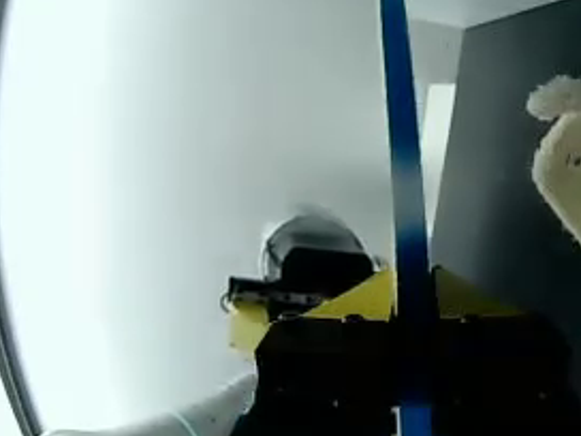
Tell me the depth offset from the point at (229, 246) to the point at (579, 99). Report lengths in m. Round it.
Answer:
approx. -1.7m
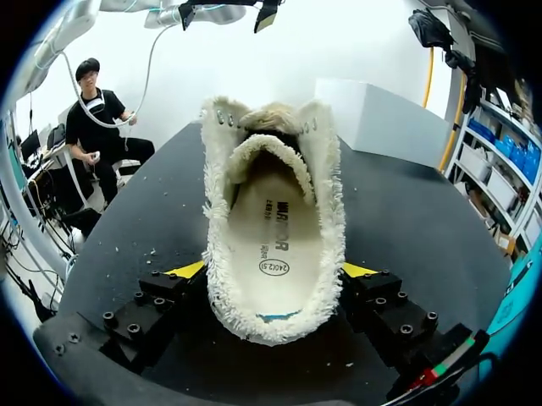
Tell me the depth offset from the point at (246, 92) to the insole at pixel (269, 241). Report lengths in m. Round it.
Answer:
approx. -1.1m
